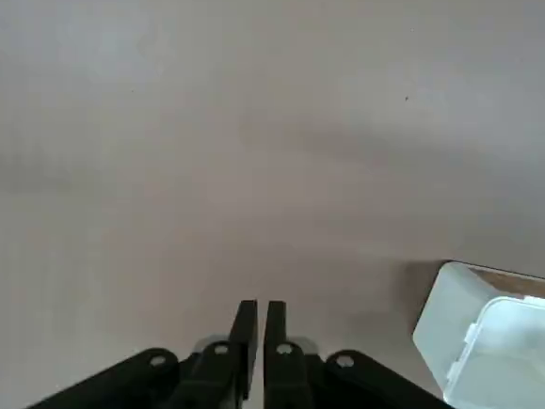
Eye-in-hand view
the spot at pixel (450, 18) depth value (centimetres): 38.6
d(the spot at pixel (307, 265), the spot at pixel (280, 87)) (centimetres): 21.8
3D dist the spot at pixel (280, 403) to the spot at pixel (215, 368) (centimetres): 2.9
